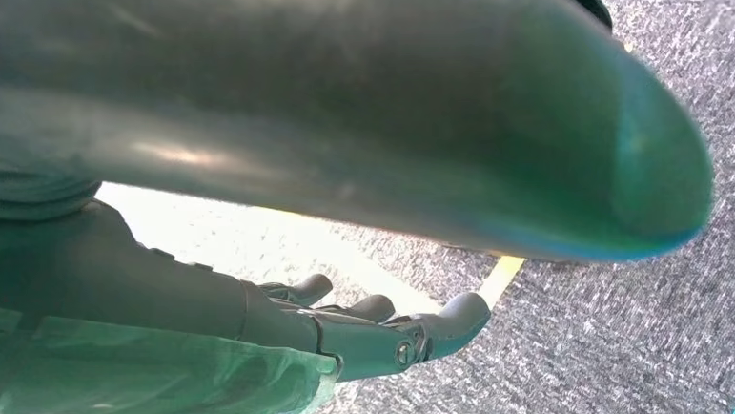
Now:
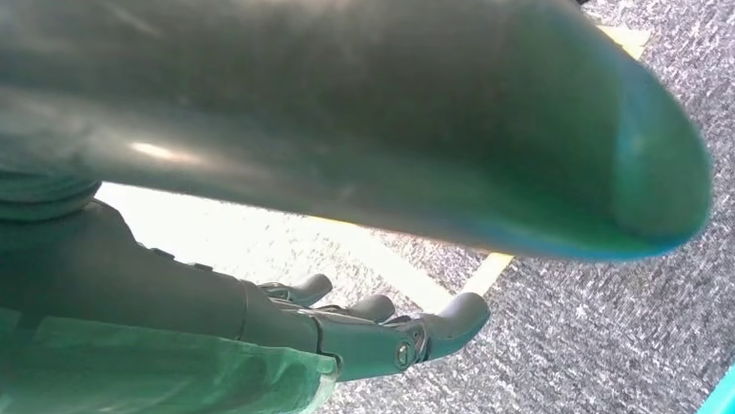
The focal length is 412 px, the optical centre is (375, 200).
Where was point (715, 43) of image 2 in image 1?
[696, 52]
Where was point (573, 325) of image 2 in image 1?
[582, 341]
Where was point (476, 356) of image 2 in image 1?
[485, 378]
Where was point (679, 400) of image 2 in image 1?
[697, 413]
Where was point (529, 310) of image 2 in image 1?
[536, 327]
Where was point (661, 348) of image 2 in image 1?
[673, 359]
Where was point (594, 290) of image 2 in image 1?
[600, 303]
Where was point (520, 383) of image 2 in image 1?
[533, 405]
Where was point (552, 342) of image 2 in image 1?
[562, 360]
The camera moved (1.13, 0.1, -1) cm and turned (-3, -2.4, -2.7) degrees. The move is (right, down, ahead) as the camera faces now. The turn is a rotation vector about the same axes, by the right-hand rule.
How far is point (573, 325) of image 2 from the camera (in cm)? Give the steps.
In image 1: (582, 341)
Lens distortion: small
Corrected for the turn = (582, 341) rotated by (3, 2.4, 2.7) degrees = (594, 330)
Shift in x = 594 − 573 = 21 px
Pixels from centre = 594 − 375 = 219 px
Depth = (focal length × move right − pixels from centre × move ahead) ÷ shift = (412 × 1.13 − 219 × (-1)) ÷ 21 = (465.56 − (-219)) ÷ 21 = 684.56 ÷ 21 = 32.6 cm
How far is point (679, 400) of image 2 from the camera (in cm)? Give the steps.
In image 1: (697, 413)
Lens distortion: small
Corrected for the turn = (697, 413) rotated by (3, 2.4, 2.7) degrees = (706, 408)
Shift in x = 706 − 679 = 27 px
Pixels from centre = 706 − 375 = 331 px
Depth = (focal length × move right − pixels from centre × move ahead) ÷ shift = (412 × 1.13 − 331 × (-1)) ÷ 27 = (465.56 − (-331)) ÷ 27 = 796.56 ÷ 27 = 29.5 cm
